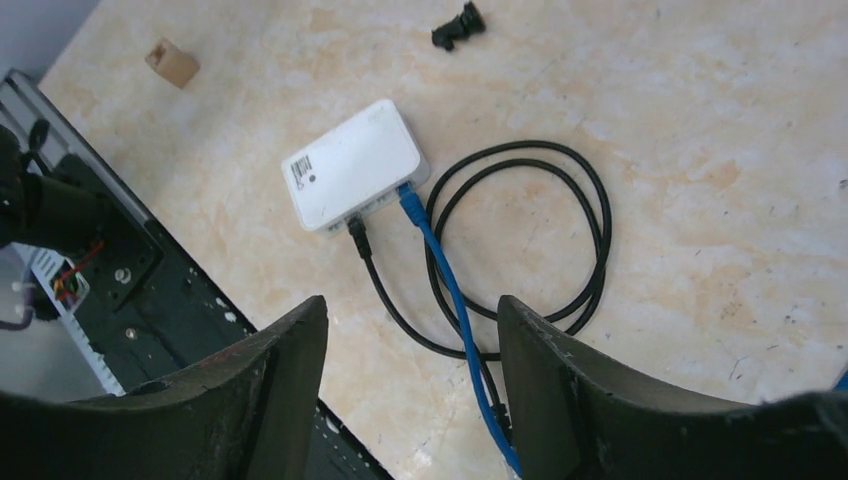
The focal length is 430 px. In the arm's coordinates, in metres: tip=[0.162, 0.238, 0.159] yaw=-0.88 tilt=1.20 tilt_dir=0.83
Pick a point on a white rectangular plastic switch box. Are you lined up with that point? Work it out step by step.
White rectangular plastic switch box: pixel (345, 172)
Going straight down, the gripper lands at: (490, 340)
Gap right in the image ≈ -0.098 m
Gap up in the image ≈ 0.121 m
Image right, in the arm's axes = (cos(yaw), sin(yaw)) = (cos(-0.88), sin(-0.88)) = (0.637, -0.771)
Image up, in the arm's axes = (-sin(yaw), cos(yaw)) = (0.771, 0.637)
Move = gap right · image right + gap up · image up = -0.098 · (0.637, -0.771) + 0.121 · (0.771, 0.637) = (0.031, 0.153) m
Target = tip + move = (0.162, 0.238) + (0.031, 0.153) = (0.193, 0.391) m
Length of the move = √(0.031² + 0.153²) = 0.156 m
Lined up (within 0.02 m)? 0.156 ≥ 0.02, so no
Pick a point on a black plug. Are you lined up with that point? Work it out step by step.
Black plug: pixel (466, 24)
Going straight down, the gripper lands at: (490, 340)
Gap right in the image ≈ -0.003 m
Gap up in the image ≈ 0.232 m
Image right, in the arm's axes = (cos(yaw), sin(yaw)) = (cos(-0.88), sin(-0.88)) = (0.637, -0.771)
Image up, in the arm's axes = (-sin(yaw), cos(yaw)) = (0.771, 0.637)
Move = gap right · image right + gap up · image up = -0.003 · (0.637, -0.771) + 0.232 · (0.771, 0.637) = (0.177, 0.150) m
Target = tip + move = (0.162, 0.238) + (0.177, 0.150) = (0.339, 0.388) m
Length of the move = √(0.177² + 0.150²) = 0.232 m
Lined up (within 0.02 m)? 0.232 ≥ 0.02, so no
